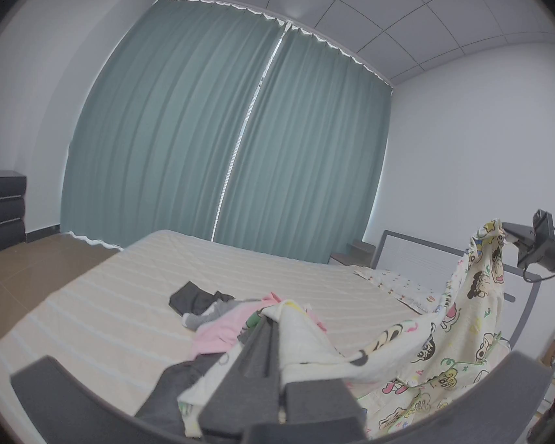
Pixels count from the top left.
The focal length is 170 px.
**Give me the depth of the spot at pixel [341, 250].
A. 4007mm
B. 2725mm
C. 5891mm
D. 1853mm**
D

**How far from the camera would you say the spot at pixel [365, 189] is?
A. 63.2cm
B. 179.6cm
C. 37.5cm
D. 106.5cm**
B

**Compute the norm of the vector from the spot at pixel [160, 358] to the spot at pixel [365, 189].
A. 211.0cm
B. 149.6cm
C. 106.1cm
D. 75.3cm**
A

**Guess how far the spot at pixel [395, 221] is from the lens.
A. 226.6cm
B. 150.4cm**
B

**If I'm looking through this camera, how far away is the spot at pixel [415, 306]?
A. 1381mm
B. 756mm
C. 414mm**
B

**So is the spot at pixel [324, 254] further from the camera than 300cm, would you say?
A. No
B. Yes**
A

